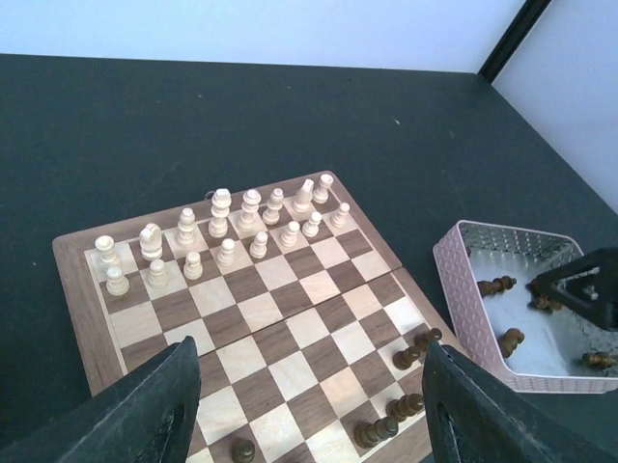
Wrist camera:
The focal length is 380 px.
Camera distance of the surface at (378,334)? Approx. 33.5 centimeters
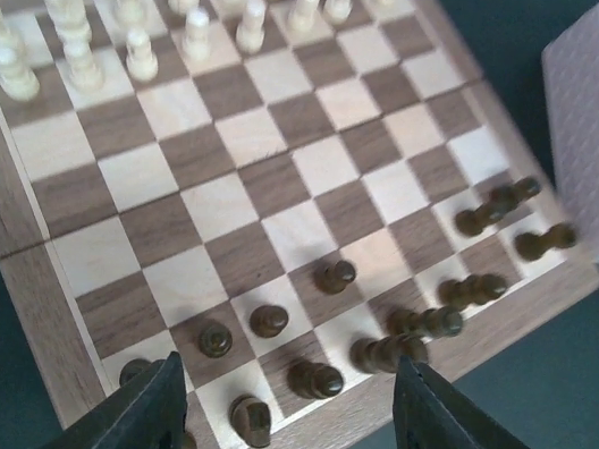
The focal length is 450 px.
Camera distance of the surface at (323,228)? Approx. 22.9 centimeters
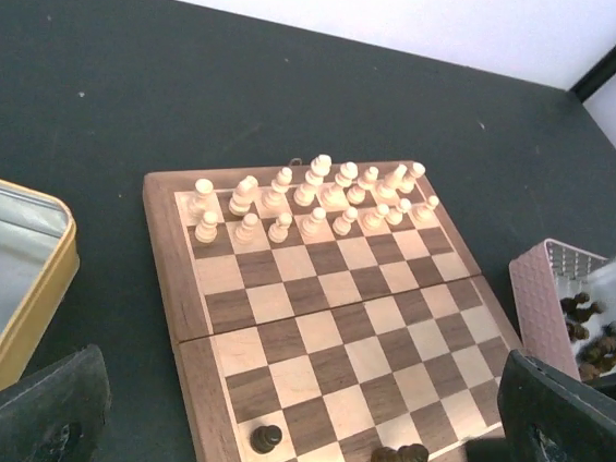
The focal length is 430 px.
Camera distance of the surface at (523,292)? Approx. 43.6 centimeters
